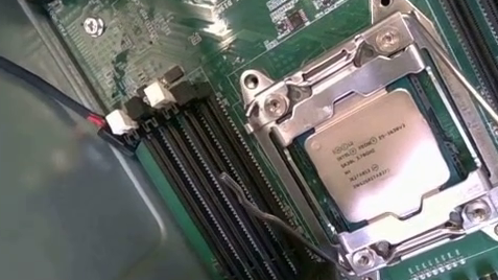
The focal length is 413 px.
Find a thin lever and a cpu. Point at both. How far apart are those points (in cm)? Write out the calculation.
Thin lever: pixel (281, 223), depth ~ 17.3 cm
Cpu: pixel (385, 157), depth ~ 15.0 cm
Gap in the image plane ~ 4.7 cm
Depth gap = 17.3 - 15.0 = 2.3 cm
Total distance = sqrt(gap in the image plane**2 + depth gap**2) = sqrt(4.7**2 + 2.3**2) = 5.2 cm
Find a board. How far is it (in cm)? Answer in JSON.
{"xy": [159, 36], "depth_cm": 16.5}
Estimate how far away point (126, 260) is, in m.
0.154
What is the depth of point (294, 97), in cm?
15.5
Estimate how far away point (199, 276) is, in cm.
18.7
